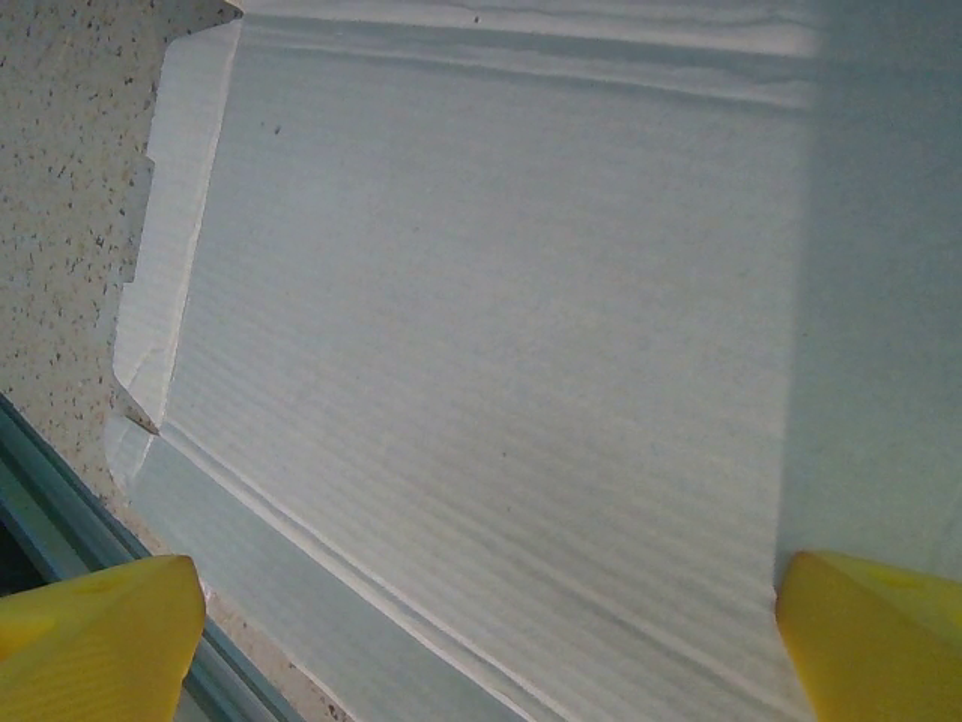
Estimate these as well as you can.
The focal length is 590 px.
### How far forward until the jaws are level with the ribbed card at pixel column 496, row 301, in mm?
~47 millimeters

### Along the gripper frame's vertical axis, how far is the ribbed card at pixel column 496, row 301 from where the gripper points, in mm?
up 31 millimeters

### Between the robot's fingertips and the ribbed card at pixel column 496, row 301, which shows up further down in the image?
the robot's fingertips

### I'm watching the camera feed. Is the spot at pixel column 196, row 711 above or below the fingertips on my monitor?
below

